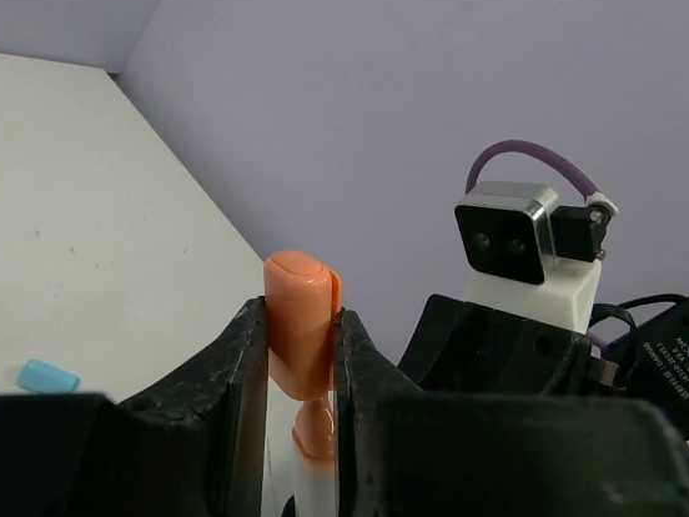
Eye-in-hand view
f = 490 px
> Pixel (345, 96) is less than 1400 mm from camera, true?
Yes
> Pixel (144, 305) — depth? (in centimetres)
52 cm
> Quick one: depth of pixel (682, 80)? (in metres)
0.53 m
